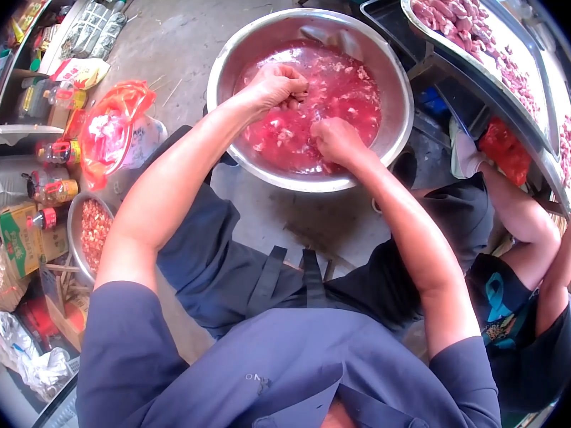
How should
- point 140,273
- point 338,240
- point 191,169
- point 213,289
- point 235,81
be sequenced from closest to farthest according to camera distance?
point 140,273
point 191,169
point 213,289
point 235,81
point 338,240

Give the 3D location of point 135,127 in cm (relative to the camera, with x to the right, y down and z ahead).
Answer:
(-42.9, -25.5, 48.8)

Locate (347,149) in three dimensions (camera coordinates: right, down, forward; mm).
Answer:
(99, -102, 329)

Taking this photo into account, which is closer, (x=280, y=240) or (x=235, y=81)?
(x=235, y=81)

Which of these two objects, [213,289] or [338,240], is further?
[338,240]

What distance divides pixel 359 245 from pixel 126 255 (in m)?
0.72

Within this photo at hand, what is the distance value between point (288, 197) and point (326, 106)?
0.36 meters

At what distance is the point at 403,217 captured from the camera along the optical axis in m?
0.27

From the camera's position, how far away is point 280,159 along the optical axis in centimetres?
41.5

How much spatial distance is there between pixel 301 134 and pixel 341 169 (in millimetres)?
104

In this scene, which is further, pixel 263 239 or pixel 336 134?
pixel 263 239

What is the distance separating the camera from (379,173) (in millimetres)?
303

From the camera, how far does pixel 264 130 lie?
0.41 meters

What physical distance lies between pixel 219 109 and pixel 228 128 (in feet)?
0.09

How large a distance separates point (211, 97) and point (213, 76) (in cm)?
4.6

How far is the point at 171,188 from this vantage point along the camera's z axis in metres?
0.22

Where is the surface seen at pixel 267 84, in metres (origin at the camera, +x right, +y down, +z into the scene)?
(-0.023, -0.175, 0.258)

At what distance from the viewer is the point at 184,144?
0.756ft

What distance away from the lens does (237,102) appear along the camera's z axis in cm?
24.9

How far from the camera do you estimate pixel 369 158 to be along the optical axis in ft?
1.03

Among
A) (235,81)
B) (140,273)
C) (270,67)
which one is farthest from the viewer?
(235,81)

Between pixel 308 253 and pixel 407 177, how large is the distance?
455 millimetres

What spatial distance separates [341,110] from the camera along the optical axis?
40.6 cm
